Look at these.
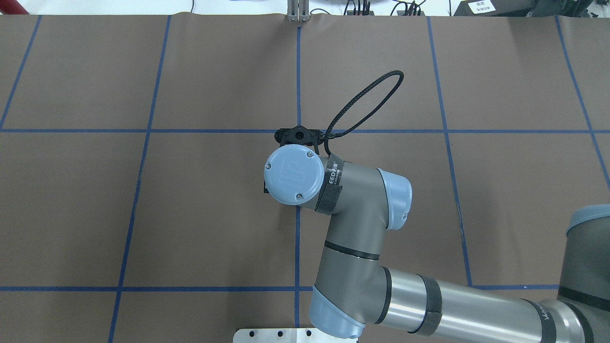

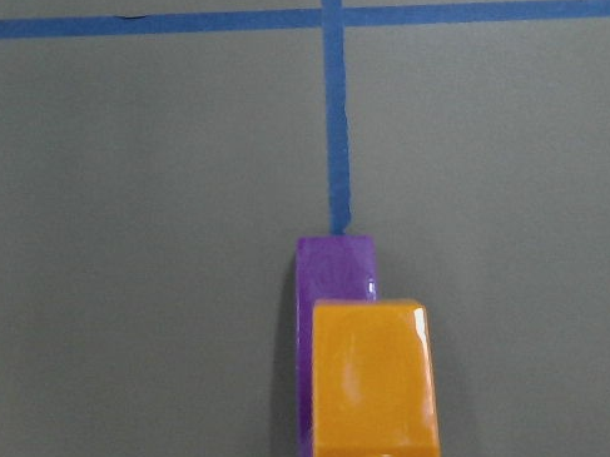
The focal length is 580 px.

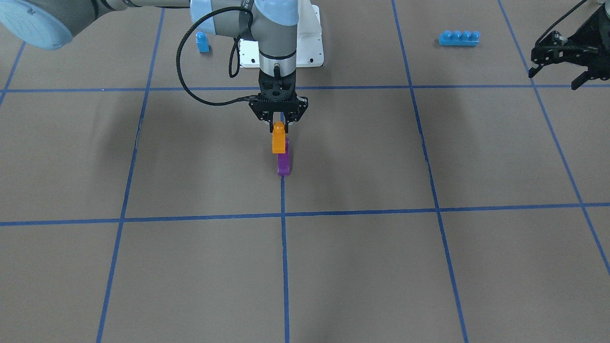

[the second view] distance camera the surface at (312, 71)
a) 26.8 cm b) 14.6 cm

a)

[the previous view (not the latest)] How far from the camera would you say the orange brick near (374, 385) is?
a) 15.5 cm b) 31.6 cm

a)

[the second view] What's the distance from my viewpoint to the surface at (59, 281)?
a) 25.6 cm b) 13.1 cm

a)

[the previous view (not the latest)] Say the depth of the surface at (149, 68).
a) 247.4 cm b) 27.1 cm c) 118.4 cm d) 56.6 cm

b)

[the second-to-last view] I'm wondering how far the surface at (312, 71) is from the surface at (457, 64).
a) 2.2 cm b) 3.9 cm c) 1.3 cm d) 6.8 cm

d)

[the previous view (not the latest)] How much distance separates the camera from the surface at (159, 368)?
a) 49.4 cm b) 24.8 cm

b)

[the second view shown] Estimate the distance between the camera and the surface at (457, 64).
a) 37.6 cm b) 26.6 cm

b)

